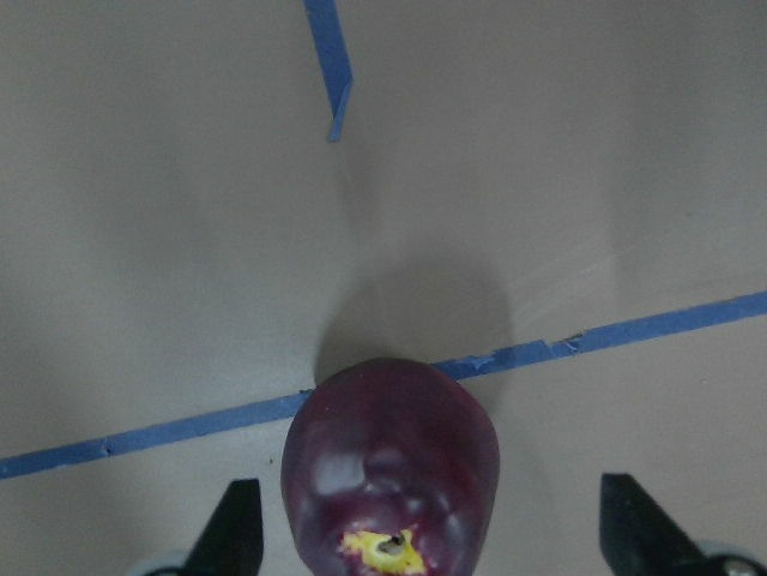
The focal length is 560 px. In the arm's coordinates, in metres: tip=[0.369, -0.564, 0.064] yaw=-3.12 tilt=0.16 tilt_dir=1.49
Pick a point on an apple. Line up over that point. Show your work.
Apple: at (390, 469)
Spot straight below the gripper: (426, 487)
Error right in the image ~ -0.011 m
Error up in the image ~ 0.003 m
Image right, in the arm's axes = (cos(yaw), sin(yaw)) = (cos(-3.12), sin(-3.12)) = (-1.000, -0.022)
Image up, in the arm's axes = (-sin(yaw), cos(yaw)) = (0.022, -1.000)
Move = error right * image right + error up * image up = -0.011 * (-1.000, -0.022) + 0.003 * (0.022, -1.000) = (0.011, -0.003) m
New position = tip + move = (0.369, -0.564) + (0.011, -0.003) = (0.380, -0.567) m
Distance to move = sqrt(0.011**2 + (-0.003)**2) = 0.011 m
Lined up to begin with (within 0.02 m)? 0.011 < 0.02, so yes
